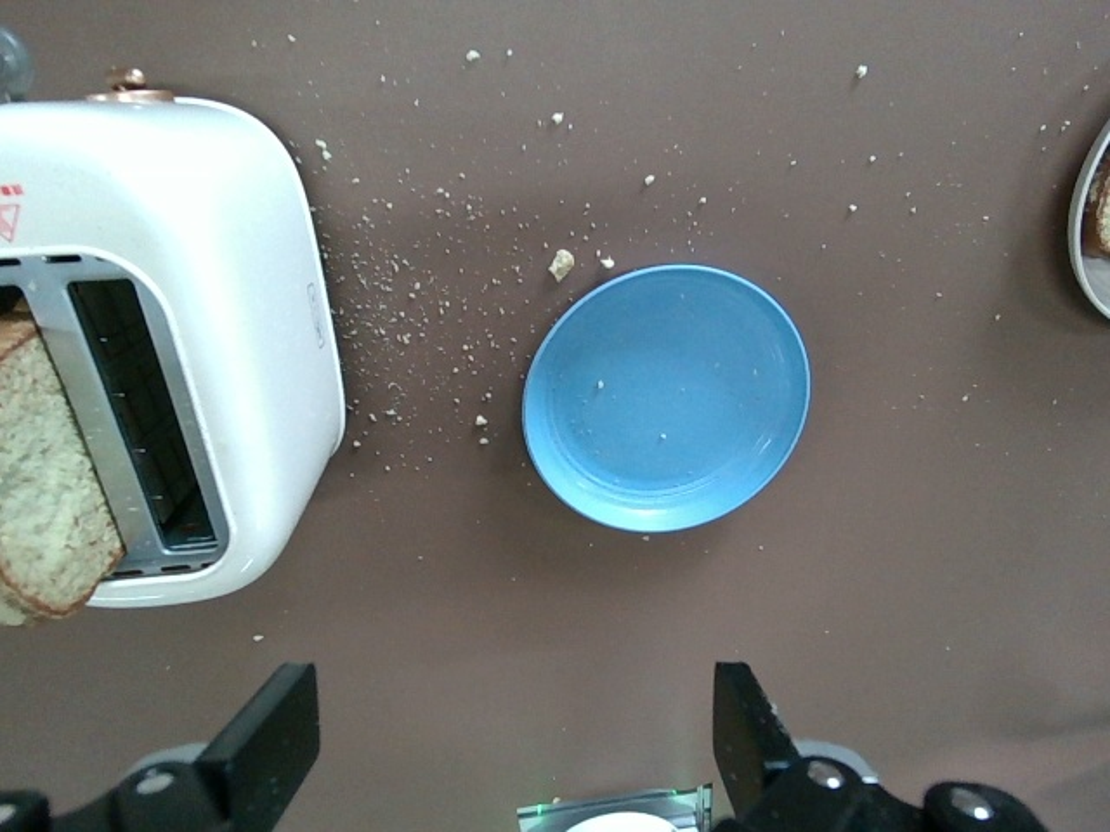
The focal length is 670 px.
the blue plate seen at x=668, y=385 is the destination; in depth from the camera, the slice goes farther
To reach the slice, the blue plate seen at x=668, y=385 would have to move horizontally in the image, toward the left.
Pushing the toaster to the blue plate seen at x=668, y=385 moves it, in depth from the camera, farther
